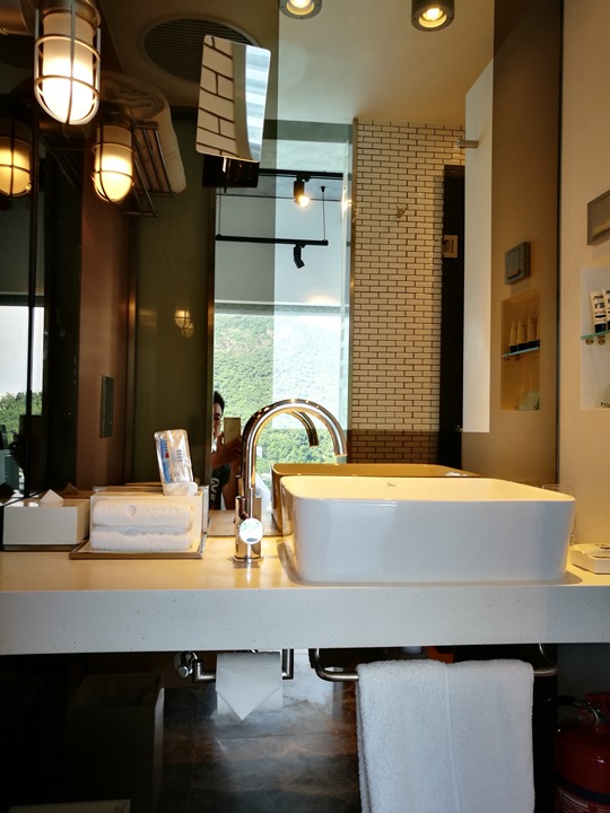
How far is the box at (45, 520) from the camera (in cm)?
126.1
